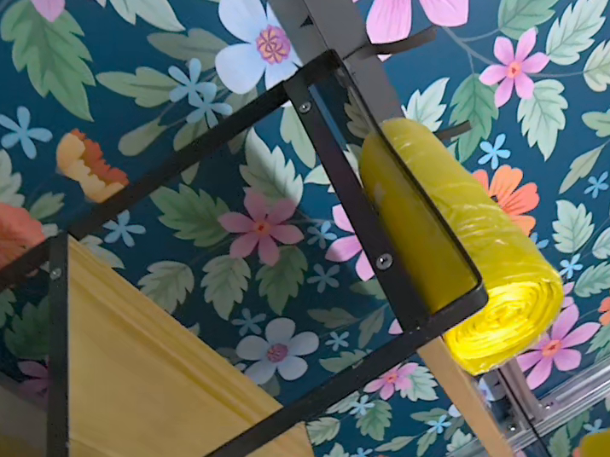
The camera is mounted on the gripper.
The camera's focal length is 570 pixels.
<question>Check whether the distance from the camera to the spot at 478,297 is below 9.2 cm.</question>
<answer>no</answer>
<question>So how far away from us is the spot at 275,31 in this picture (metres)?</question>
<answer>0.472</answer>
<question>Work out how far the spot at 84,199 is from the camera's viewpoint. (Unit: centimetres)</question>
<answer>51.0</answer>
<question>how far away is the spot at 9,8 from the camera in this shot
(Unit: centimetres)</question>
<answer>44.0</answer>
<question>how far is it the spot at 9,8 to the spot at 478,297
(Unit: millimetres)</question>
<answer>371</answer>
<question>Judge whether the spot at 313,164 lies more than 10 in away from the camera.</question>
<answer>yes</answer>
